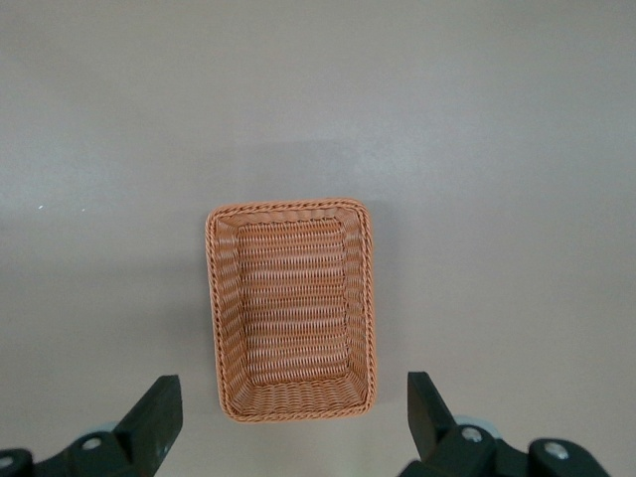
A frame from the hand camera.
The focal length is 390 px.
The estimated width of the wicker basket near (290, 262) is 24.0 cm.
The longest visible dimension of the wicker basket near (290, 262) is 34.1 cm.
